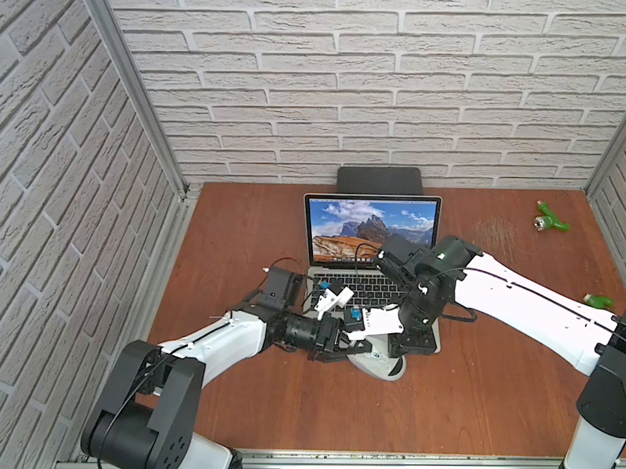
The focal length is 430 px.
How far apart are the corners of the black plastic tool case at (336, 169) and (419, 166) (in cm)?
23.1
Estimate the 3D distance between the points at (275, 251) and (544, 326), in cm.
74.4
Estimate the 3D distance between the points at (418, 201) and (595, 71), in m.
0.514
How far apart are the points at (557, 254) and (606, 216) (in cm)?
23.7
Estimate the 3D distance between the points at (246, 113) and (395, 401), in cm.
76.4
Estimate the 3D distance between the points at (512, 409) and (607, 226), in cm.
63.8
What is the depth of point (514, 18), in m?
0.897
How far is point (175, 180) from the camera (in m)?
1.220
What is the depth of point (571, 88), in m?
1.026
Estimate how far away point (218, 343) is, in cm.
54.9
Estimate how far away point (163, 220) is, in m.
1.192
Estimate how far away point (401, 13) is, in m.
0.888
